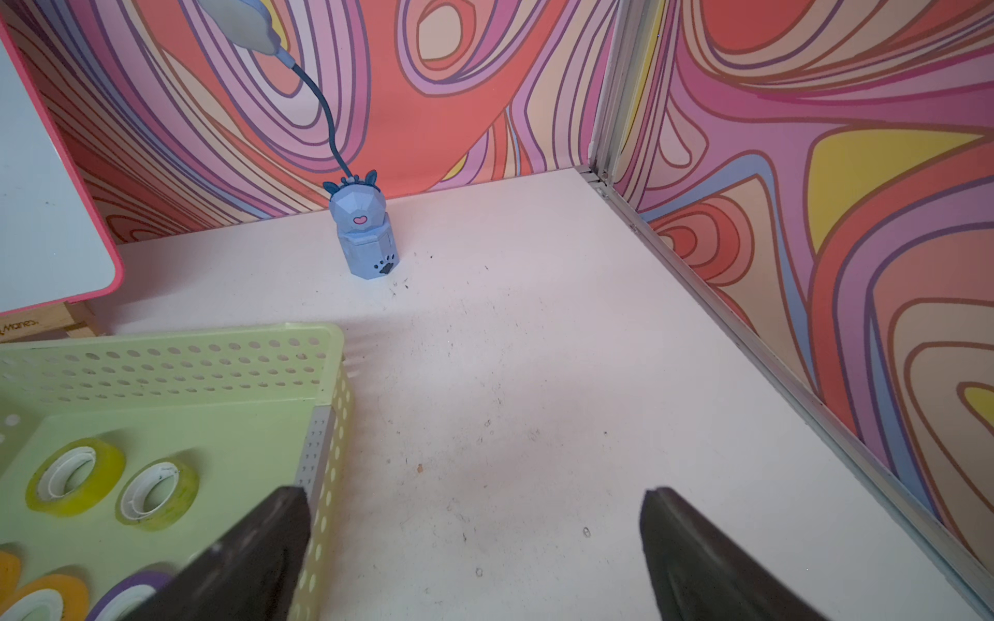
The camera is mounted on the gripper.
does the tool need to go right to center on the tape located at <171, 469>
No.
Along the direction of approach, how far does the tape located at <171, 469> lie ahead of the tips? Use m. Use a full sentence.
Counting only the direction the gripper points, the tape located at <171, 469> is ahead of the jaw tips by 0.121 m.
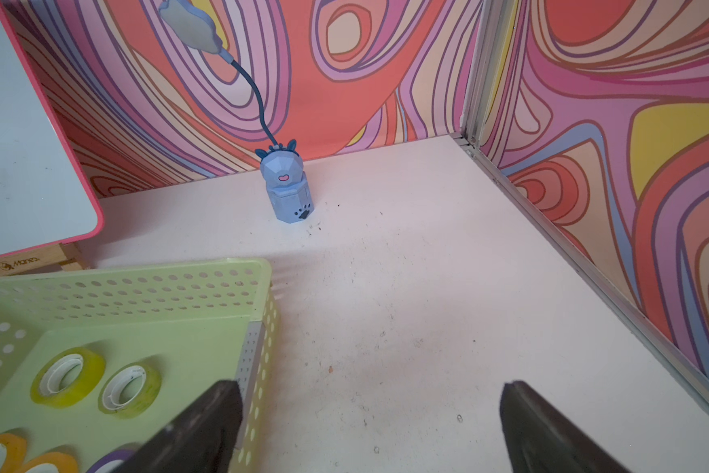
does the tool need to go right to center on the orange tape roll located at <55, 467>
No.
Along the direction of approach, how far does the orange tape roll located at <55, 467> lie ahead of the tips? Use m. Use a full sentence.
Counting only the direction the gripper points, the orange tape roll located at <55, 467> is ahead of the jaw tips by 0.059 m.
